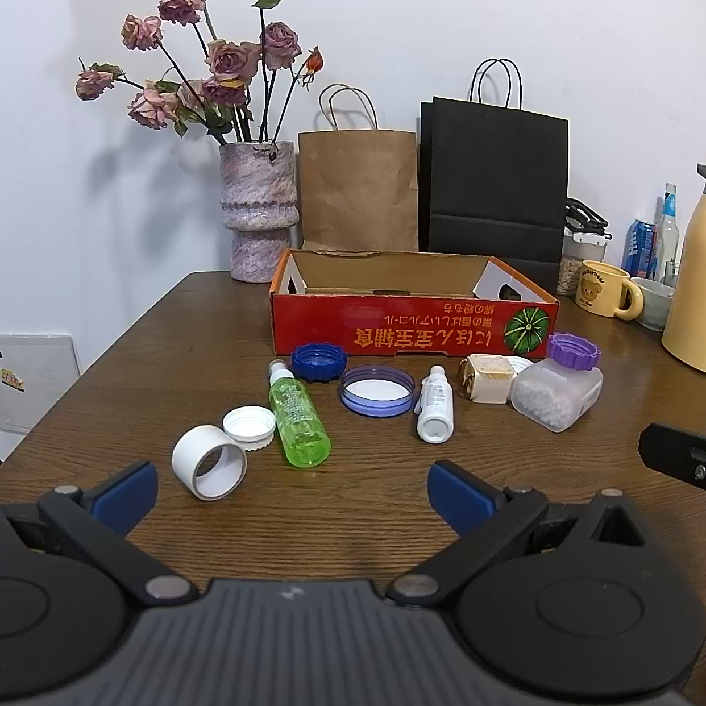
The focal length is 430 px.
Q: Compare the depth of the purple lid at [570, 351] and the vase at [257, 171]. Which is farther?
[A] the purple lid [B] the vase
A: B
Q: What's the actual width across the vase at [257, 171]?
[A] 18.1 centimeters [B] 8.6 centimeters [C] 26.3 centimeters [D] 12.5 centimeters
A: D
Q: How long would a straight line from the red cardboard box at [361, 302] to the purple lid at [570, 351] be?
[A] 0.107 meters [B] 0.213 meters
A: B
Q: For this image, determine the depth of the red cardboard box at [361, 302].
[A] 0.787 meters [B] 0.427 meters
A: B
